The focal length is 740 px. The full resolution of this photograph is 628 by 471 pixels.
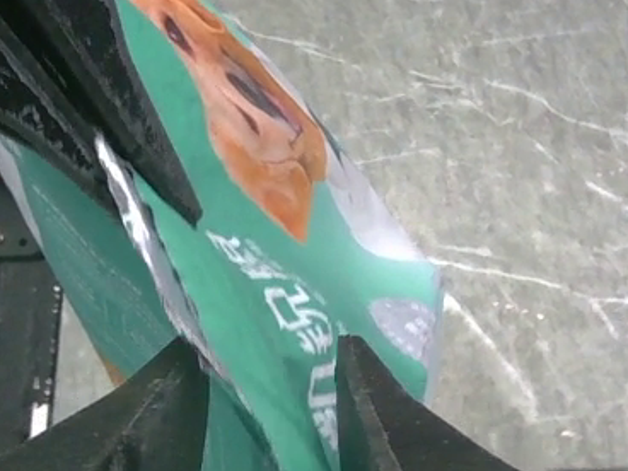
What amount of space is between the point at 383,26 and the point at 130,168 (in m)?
0.47

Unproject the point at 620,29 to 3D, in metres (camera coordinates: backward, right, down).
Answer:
(-0.555, 0.226, -0.152)

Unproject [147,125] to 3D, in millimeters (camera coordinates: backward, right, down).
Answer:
(-132, -30, -19)

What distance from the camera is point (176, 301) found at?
130mm

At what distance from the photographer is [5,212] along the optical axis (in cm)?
52.5

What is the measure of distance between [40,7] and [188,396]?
64 millimetres

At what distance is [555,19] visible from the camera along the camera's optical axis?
1.845 ft

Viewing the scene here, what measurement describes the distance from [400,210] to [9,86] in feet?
1.36

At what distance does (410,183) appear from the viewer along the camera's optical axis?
1.715 feet

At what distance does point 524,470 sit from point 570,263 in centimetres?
13.9

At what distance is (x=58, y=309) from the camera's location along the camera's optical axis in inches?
19.89

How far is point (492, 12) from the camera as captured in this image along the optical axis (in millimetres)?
569

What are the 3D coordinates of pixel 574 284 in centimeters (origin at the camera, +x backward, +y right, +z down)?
(-48.9, 17.1, 3.2)

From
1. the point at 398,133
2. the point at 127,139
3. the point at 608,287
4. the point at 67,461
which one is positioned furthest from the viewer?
the point at 398,133

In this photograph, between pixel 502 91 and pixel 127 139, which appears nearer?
pixel 127 139

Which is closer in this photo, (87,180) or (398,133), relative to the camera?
(87,180)

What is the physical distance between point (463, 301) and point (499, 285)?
0.086 ft

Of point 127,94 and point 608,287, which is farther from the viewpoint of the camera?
point 608,287

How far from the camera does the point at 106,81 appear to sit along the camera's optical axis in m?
0.12

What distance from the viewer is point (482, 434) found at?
459 mm

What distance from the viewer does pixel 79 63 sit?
11.8 centimetres

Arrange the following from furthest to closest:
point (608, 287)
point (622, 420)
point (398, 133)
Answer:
point (398, 133), point (608, 287), point (622, 420)
